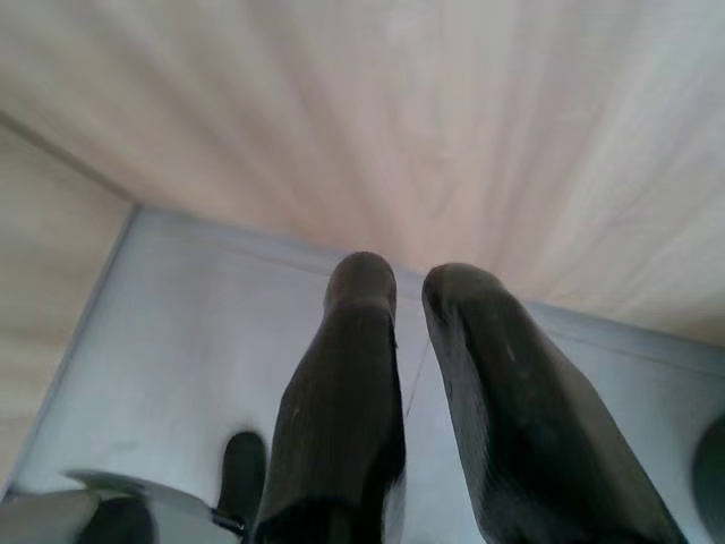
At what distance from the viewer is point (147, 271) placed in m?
0.781

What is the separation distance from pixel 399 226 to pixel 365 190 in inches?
3.08

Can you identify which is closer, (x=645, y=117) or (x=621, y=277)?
(x=645, y=117)

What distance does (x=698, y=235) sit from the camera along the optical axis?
29.0cm

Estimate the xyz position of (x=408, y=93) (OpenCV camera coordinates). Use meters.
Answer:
(0.022, -0.084, 0.229)

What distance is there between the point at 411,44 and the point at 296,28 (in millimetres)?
54

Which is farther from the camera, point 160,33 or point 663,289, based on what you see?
point 663,289

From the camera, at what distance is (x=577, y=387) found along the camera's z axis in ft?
0.211

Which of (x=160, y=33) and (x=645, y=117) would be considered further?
(x=160, y=33)

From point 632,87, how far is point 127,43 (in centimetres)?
26.3

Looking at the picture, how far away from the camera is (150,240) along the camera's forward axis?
796 mm

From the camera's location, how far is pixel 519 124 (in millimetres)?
228

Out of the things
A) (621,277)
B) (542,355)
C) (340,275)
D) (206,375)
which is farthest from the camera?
(206,375)

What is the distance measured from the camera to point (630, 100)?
19.0 cm

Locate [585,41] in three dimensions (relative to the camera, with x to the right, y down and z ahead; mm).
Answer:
(81, -81, 168)

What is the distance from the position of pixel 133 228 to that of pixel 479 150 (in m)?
0.725

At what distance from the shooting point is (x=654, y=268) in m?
0.370

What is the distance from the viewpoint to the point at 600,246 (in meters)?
0.354

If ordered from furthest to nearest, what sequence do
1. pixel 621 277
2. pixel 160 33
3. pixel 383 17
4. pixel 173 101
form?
pixel 621 277 > pixel 173 101 > pixel 160 33 > pixel 383 17

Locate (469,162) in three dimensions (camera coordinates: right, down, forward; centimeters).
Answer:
(6.5, -6.1, 28.1)

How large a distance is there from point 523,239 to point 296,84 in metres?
0.233

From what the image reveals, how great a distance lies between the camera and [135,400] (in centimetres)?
71.1

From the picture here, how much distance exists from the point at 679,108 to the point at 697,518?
567 millimetres
